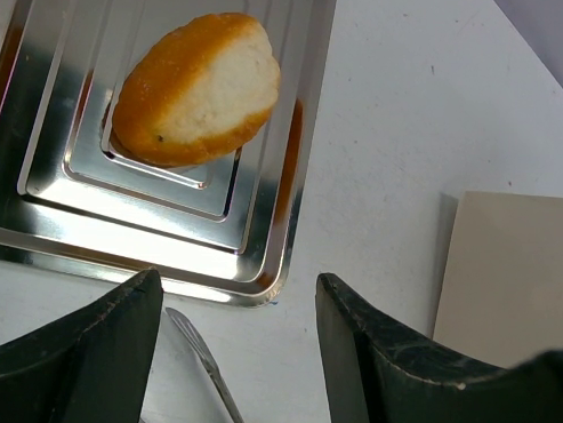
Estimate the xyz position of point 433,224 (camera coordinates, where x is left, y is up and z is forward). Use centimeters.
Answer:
(-17.6, -1.6, 53.1)

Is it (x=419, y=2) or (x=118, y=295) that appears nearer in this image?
(x=118, y=295)

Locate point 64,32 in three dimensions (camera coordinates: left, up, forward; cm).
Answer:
(15.1, 12.5, 30.7)

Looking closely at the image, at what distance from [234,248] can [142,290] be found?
249 millimetres

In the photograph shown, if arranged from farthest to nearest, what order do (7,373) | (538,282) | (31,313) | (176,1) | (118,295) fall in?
(538,282)
(176,1)
(31,313)
(118,295)
(7,373)

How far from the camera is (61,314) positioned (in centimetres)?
29.0

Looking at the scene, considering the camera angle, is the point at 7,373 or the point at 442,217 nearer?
the point at 7,373

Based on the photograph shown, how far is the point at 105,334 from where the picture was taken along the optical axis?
0.093 metres

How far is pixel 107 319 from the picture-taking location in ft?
0.318

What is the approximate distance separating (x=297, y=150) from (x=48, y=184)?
214mm

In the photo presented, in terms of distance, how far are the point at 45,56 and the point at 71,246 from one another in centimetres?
13.0

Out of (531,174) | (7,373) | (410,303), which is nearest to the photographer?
(7,373)

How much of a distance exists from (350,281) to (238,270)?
0.129 meters

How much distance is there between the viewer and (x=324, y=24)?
0.443 metres

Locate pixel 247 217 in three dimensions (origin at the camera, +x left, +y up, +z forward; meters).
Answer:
(0.029, -0.006, 0.382)

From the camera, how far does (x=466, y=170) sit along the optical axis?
57.7cm

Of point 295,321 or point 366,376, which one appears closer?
point 366,376

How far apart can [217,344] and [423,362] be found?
0.303 meters

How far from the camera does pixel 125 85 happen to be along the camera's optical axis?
0.312 m

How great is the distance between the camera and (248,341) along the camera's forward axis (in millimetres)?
374

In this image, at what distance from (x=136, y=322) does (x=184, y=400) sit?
25.1 cm

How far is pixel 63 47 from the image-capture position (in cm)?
30.5

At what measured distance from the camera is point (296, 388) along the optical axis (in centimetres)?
39.9
